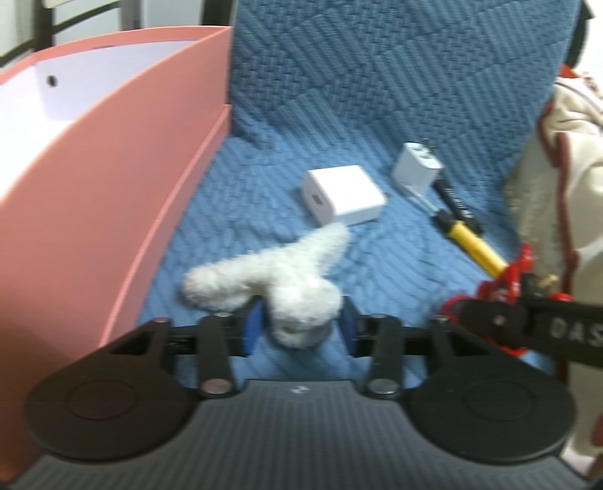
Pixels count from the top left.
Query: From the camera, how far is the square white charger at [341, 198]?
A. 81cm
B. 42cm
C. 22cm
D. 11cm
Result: C. 22cm
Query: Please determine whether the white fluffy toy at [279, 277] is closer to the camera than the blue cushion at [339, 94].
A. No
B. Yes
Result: B. Yes
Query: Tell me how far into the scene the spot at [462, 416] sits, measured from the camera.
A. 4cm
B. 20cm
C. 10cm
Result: A. 4cm
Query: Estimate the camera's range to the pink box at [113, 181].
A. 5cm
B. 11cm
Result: B. 11cm
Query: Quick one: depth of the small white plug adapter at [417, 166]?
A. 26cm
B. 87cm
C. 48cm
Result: A. 26cm
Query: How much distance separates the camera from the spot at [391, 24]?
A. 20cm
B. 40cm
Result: A. 20cm
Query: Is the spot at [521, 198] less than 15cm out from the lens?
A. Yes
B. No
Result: B. No
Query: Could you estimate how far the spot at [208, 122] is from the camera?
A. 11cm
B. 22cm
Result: B. 22cm
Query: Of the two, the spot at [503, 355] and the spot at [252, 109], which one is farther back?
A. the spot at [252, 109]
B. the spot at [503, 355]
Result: A. the spot at [252, 109]
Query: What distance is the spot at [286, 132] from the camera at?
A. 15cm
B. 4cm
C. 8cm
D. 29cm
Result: D. 29cm
